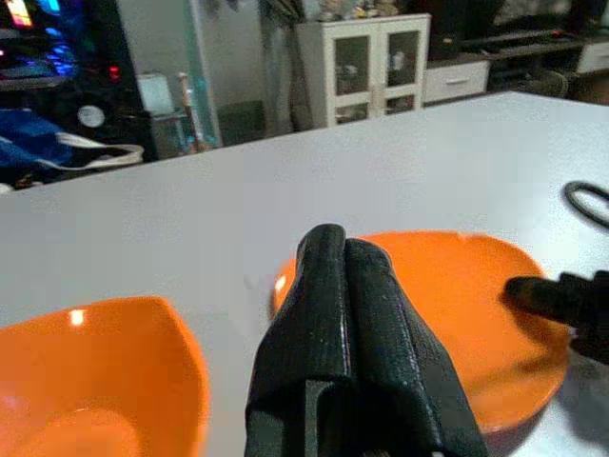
Input: Compute the depth of point (x=559, y=354) in camera coordinates. Tell me briefly.
Output: 25.2 cm, roughly.
Input: In the actual world, point (x=56, y=57) is how far from point (x=43, y=41)? Tell me briefly.
Output: Looks like 4.4 cm.
Input: What is the distance between the camera and point (x=56, y=57)? Tell me briefly.
Output: Maybe 103.1 cm.
Input: Point (x=130, y=133) and point (x=232, y=286): which of them is farther from the lens? Answer in a sentence.
Output: I'd go with point (x=130, y=133).
Input: Say whether point (x=43, y=41) is located less than 60 cm from the camera that shot this.
Output: Nope
